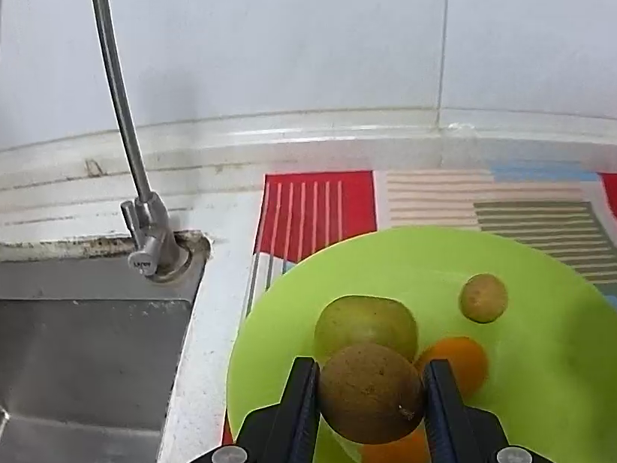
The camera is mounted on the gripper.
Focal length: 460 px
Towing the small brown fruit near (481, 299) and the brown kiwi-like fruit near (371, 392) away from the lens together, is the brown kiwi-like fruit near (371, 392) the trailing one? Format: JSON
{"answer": "yes"}
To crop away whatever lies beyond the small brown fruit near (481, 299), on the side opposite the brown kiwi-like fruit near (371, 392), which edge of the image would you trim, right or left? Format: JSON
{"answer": "right"}
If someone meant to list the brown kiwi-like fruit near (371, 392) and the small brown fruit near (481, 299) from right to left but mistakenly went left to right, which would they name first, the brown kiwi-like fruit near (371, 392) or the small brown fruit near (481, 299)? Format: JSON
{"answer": "the brown kiwi-like fruit"}
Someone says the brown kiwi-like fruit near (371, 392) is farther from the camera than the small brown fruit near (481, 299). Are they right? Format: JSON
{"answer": "no"}
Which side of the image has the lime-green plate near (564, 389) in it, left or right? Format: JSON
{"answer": "right"}
